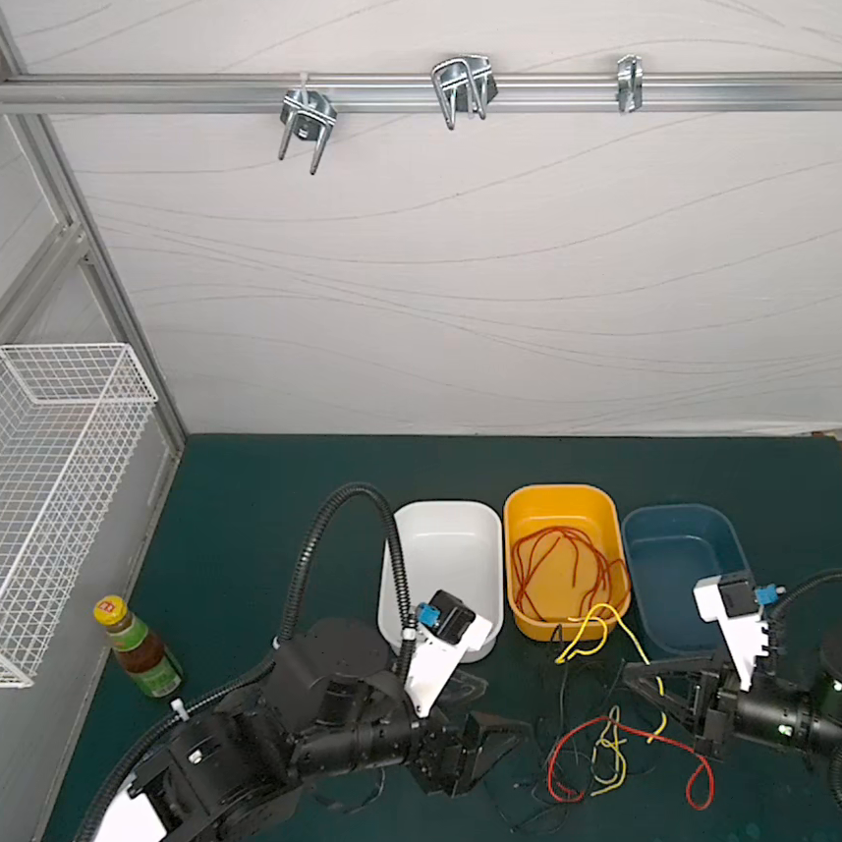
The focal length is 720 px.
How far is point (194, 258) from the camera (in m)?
1.00
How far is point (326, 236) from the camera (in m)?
0.98
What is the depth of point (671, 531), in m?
1.08
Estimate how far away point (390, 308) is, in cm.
107.7
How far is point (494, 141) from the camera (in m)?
0.88
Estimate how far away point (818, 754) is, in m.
0.57
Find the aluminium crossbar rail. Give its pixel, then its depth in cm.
(431, 89), 68.5 cm
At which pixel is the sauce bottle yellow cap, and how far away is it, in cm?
(138, 652), 84.0 cm
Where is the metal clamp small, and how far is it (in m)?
(628, 85), 0.803 m
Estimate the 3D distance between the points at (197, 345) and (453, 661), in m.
0.79
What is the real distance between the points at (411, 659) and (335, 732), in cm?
7.7
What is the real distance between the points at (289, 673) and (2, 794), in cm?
57.6
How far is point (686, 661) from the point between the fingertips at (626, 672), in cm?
5.7
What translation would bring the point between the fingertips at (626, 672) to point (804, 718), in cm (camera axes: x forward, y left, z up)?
-8.5, -12.7, -1.7
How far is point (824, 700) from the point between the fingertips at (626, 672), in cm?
17.7
